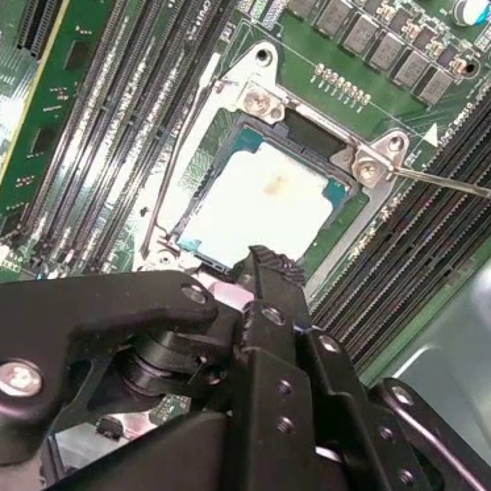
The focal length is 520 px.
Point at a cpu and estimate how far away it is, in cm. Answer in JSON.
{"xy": [258, 196], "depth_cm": 19.1}
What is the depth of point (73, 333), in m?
0.083
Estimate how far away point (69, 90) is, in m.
0.168
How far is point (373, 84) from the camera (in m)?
0.177
